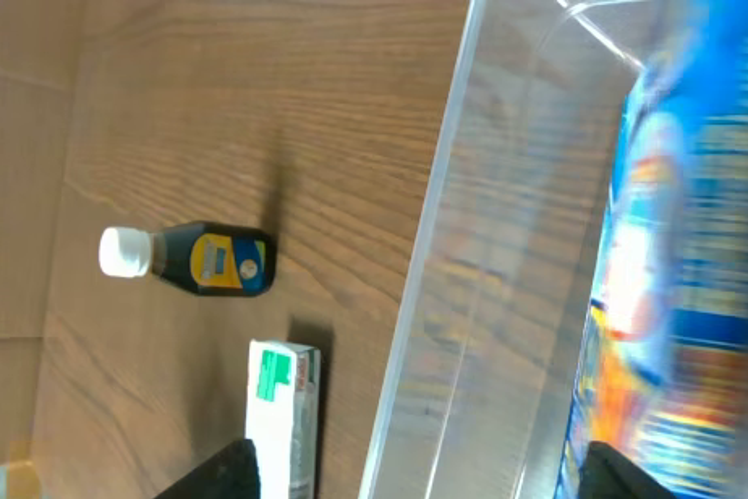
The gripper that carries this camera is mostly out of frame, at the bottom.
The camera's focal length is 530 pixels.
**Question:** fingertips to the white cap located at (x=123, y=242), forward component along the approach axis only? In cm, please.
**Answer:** 22.9cm

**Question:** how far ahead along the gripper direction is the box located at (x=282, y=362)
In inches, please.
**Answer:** 8.3in

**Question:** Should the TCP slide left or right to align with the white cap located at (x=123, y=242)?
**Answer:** Left

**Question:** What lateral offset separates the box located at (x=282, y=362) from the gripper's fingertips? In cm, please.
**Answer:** Left: 8.8cm

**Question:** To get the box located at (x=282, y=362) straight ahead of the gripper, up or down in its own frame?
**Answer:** Down

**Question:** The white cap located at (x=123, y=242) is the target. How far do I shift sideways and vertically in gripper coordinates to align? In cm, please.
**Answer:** Left: 18.2cm / down: 3.5cm

